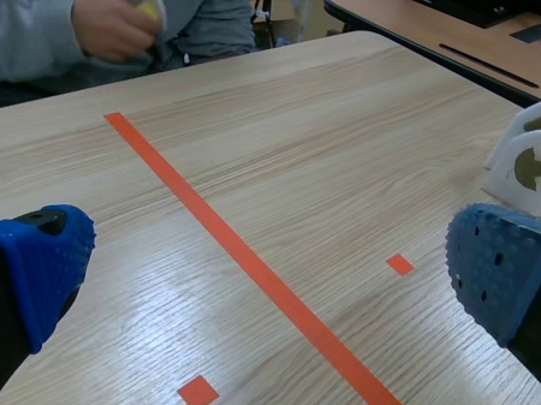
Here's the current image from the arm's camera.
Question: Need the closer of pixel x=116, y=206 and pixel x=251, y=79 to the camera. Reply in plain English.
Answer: Comparing how far pixel x=116, y=206 and pixel x=251, y=79 are from the camera, the nearer is pixel x=116, y=206.

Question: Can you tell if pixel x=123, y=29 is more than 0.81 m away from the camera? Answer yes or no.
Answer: no

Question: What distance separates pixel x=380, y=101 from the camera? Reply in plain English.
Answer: The depth of pixel x=380, y=101 is 0.656 m.

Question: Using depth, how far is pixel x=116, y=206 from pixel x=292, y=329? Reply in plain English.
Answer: Pixel x=292, y=329 lies at a distance from pixel x=116, y=206 of about 0.191 m.

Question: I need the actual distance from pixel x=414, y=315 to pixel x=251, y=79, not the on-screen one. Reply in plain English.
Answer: The actual distance between pixel x=414, y=315 and pixel x=251, y=79 is close to 0.384 m.

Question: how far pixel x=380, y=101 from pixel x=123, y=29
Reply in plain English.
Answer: The straight-line distance between pixel x=380, y=101 and pixel x=123, y=29 is 0.346 m.

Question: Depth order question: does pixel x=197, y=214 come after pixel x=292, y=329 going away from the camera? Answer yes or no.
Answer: yes

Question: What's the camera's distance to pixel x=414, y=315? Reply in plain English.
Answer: The camera sees pixel x=414, y=315 at a depth of 0.390 m.

